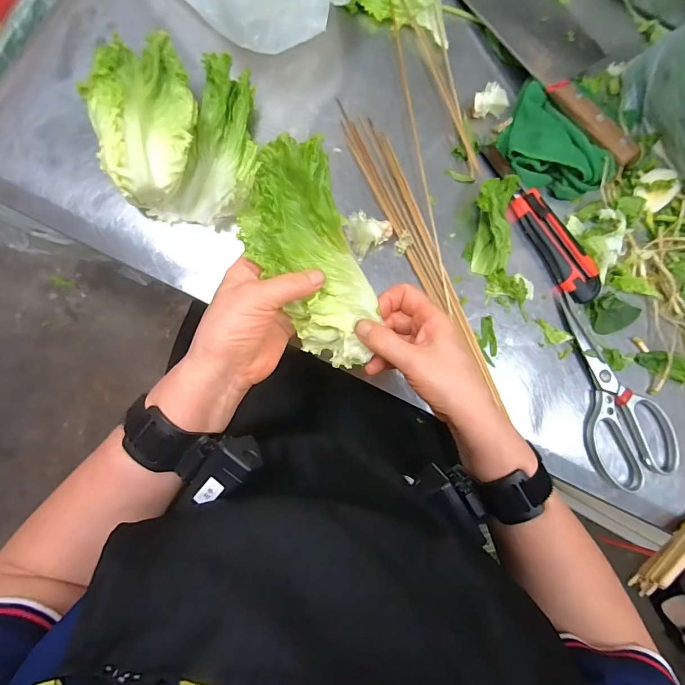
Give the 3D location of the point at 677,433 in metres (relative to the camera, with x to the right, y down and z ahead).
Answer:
(0.376, 0.102, 0.427)

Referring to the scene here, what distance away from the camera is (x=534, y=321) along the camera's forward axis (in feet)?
1.42

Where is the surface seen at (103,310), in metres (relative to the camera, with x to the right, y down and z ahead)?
(-0.651, -0.088, 1.034)

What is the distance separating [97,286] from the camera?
1.03 meters

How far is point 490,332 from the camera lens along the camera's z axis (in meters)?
0.42

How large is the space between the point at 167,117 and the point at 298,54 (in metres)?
0.20

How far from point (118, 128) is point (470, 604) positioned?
44.8cm

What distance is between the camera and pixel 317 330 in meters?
0.30

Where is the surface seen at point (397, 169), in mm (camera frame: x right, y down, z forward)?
(64, -201, 442)

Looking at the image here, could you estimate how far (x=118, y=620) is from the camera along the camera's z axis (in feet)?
0.55

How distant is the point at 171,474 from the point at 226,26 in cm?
45.3

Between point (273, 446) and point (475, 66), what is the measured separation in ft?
1.68

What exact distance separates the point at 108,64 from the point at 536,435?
0.56m

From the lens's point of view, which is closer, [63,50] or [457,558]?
[457,558]

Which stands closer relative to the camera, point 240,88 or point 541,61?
point 240,88

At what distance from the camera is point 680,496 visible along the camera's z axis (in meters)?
0.42

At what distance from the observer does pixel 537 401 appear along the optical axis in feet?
1.38

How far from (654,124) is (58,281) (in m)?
1.29

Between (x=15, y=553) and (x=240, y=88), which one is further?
(x=240, y=88)

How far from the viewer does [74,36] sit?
1.354ft

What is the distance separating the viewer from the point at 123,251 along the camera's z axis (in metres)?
0.39

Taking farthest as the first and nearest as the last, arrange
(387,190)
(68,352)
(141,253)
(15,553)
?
(68,352) > (387,190) > (141,253) > (15,553)

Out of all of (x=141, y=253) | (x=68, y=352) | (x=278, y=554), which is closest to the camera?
(x=278, y=554)
